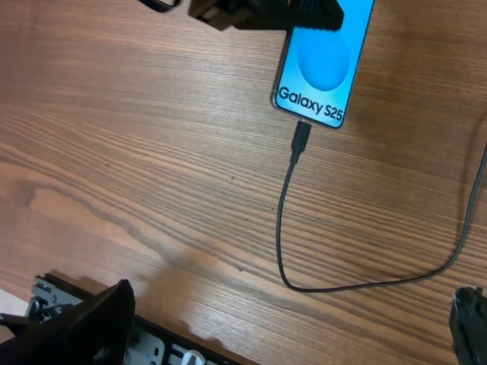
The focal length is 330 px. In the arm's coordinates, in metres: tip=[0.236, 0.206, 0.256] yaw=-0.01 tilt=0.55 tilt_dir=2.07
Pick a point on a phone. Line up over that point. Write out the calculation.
Phone: at (322, 52)
Going straight down, the gripper lands at: (366, 225)
Gap right in the picture ≈ -0.026 m
Gap up in the picture ≈ 0.148 m
Picture right, in the arm's axes = (cos(yaw), sin(yaw)) = (cos(-0.01), sin(-0.01)) = (1.000, -0.010)
Picture up, in the arm's axes = (-sin(yaw), cos(yaw)) = (0.010, 1.000)
Move = gap right · picture right + gap up · picture up = -0.026 · (1.000, -0.010) + 0.148 · (0.010, 1.000) = (-0.025, 0.148) m
Target = tip + move = (0.236, 0.206) + (-0.025, 0.148) = (0.211, 0.354) m
Length of the move = √((-0.025)² + 0.148²) = 0.150 m
Lined up before moving (within 0.02 m)? 0.150 ≥ 0.02, so no
